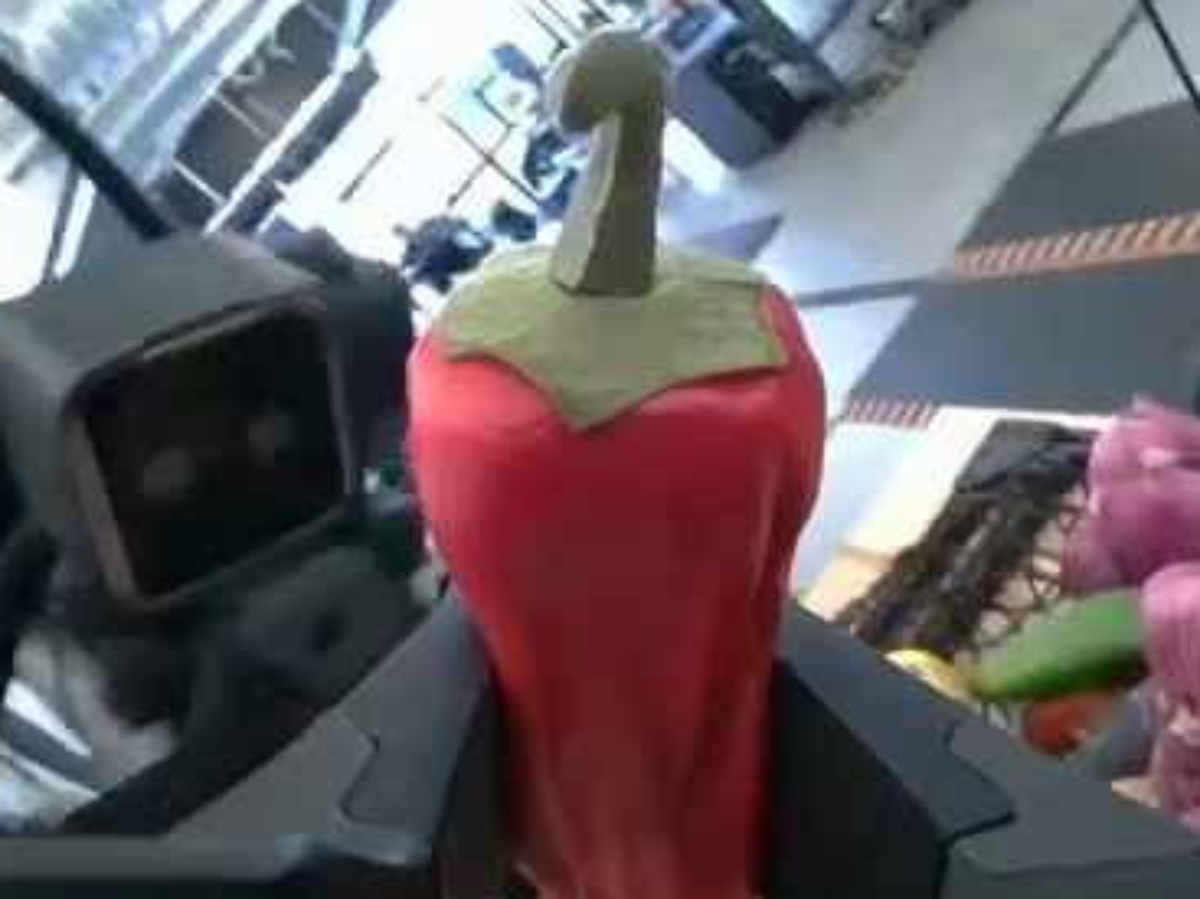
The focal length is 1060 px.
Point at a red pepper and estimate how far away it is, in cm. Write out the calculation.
Location: (619, 397)
Opposite edges: (433, 524), (802, 524)
Span in pixels = 802 - 433 = 369 px
Actual span ≈ 2.8 cm
Depth = focal length · actual span / span in pixels = 1060 · 2.8 / 369 = 8.0 cm
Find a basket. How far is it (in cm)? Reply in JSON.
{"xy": [969, 580], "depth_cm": 66.3}
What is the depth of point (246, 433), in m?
0.167
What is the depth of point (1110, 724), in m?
0.419
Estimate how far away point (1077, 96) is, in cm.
305.9
